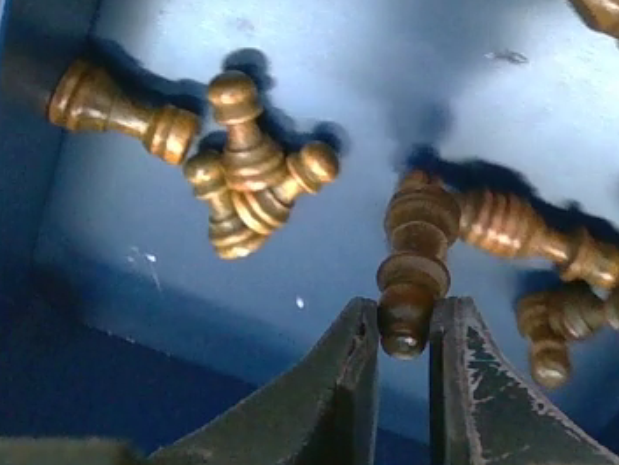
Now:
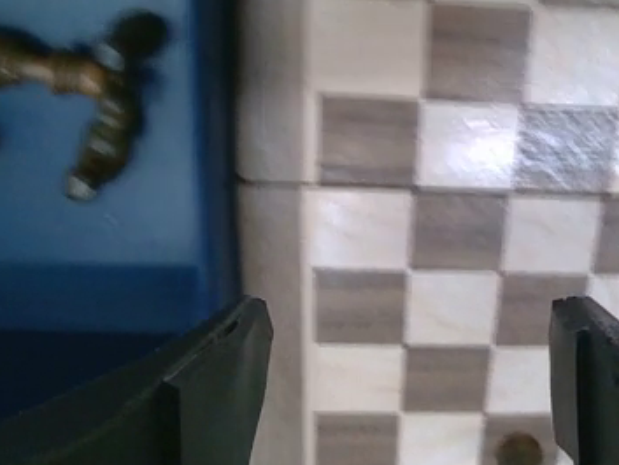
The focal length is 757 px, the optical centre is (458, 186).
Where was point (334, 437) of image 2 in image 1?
out of view
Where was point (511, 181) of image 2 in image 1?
out of view
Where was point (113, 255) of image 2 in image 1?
hidden
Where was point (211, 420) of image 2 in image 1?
on the gripper
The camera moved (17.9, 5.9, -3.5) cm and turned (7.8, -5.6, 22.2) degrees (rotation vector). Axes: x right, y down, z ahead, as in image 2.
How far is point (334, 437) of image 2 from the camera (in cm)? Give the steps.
Same point in image 1: out of view, so can't triangulate
Depth by eye ≈ 27.3 cm
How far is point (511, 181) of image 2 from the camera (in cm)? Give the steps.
Same point in image 1: out of view, so can't triangulate
Depth by eye ≈ 23.8 cm
